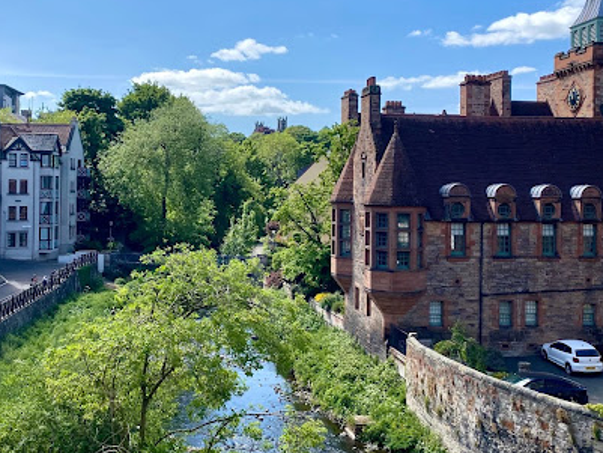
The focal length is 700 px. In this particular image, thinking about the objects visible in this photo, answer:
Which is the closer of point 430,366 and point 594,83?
point 430,366

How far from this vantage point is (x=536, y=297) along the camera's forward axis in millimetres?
33265

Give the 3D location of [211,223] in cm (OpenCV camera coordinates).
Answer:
(-867, -29, 6697)

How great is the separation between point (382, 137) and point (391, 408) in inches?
478

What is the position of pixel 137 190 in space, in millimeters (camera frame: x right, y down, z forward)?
(-13940, -3059, 58734)

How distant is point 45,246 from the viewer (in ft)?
186

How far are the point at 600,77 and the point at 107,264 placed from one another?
127 feet

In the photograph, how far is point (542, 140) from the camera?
35465 mm

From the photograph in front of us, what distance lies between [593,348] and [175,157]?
39.0 m

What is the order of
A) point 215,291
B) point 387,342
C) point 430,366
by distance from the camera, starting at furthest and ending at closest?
point 387,342, point 430,366, point 215,291

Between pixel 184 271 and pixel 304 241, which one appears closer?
pixel 184 271

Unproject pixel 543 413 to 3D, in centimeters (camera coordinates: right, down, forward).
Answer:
(704, 544, 2165)

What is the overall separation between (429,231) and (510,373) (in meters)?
6.83

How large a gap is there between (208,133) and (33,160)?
1607 cm

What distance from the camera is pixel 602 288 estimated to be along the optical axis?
34.0 metres

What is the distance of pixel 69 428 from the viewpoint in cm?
1780

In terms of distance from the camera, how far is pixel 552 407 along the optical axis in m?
21.4

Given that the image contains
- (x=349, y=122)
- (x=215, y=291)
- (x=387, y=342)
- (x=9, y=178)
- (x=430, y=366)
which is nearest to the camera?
(x=215, y=291)

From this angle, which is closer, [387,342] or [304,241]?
[387,342]

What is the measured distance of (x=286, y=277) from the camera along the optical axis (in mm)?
45435

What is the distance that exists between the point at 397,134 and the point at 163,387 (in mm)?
18584

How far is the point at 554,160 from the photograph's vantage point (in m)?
35.0

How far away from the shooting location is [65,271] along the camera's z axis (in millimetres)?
46992
